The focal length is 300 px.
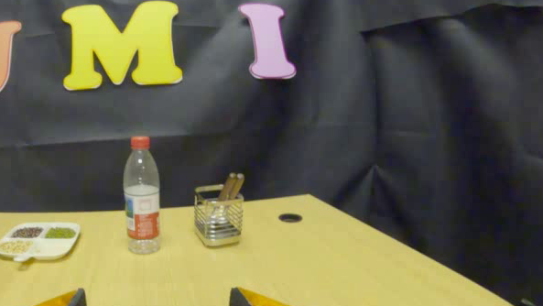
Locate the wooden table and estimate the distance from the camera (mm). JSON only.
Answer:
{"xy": [377, 287], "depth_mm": 390}

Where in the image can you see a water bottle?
(142, 197)

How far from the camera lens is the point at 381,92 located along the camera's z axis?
1053 millimetres

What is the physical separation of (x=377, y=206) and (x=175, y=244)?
834 millimetres

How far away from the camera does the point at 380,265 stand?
0.469m

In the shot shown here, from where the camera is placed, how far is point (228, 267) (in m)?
0.461

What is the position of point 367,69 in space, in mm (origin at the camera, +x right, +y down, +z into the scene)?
(399, -359, 1065)

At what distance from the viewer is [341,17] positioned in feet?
3.386

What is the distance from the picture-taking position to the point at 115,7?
28.78 inches

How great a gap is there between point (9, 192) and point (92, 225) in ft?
1.129

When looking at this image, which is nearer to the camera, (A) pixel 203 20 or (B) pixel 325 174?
(A) pixel 203 20

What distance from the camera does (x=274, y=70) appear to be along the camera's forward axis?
974mm

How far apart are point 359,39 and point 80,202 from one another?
1195 mm

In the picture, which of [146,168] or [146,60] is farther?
[146,60]

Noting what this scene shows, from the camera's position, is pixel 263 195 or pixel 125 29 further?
pixel 263 195

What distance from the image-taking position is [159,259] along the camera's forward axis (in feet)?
1.521

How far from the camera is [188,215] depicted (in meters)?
0.726

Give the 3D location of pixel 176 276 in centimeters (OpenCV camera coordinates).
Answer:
(-13.7, 22.4, 41.1)

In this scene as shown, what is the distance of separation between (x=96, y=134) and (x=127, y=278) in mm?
548
